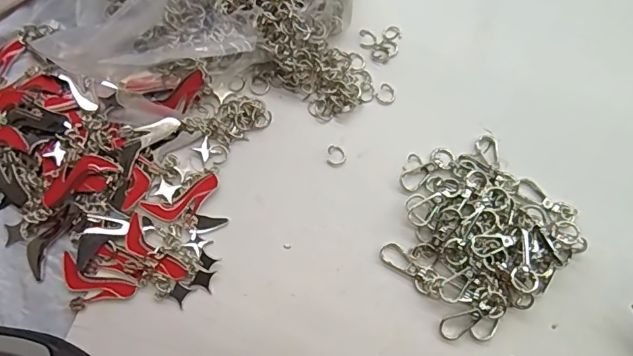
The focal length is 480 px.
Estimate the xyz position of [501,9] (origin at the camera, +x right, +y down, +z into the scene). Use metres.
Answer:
(0.132, -0.118, 0.344)

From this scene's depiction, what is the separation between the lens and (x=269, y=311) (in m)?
0.271

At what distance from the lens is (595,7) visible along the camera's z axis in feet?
1.119

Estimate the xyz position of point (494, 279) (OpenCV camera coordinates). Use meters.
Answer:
(0.102, 0.059, 0.269)

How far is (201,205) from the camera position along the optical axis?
0.288 metres

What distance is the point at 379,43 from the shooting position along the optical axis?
32.9 cm

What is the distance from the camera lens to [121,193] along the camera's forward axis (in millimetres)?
288

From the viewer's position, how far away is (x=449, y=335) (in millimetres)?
266

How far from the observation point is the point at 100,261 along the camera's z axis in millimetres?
275

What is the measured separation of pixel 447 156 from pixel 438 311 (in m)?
0.097

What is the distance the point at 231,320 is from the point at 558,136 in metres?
0.232

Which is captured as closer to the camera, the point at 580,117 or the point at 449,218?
the point at 449,218

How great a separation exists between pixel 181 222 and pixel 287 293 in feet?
0.250

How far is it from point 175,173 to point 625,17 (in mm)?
323

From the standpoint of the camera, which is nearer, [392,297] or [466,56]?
[392,297]

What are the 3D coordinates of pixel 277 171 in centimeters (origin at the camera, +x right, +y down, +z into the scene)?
(-2.4, -0.4, 30.0)

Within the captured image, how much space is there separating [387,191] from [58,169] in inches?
7.87

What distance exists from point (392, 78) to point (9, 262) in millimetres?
260

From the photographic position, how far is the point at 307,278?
0.909ft

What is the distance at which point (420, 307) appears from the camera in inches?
10.73

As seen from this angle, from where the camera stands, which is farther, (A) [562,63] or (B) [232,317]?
(A) [562,63]
